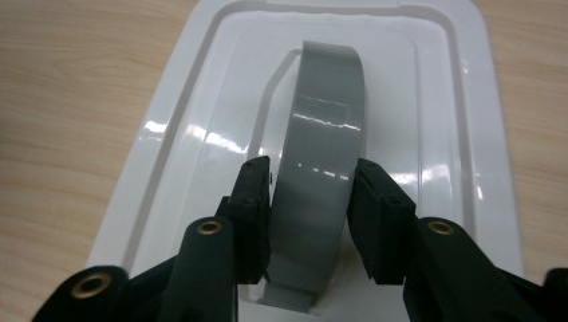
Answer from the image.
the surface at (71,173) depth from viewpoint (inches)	6.1
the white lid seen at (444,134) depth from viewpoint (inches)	5.6
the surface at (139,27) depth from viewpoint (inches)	7.6
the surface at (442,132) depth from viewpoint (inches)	5.6
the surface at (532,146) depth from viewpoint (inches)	5.3
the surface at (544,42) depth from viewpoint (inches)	6.2
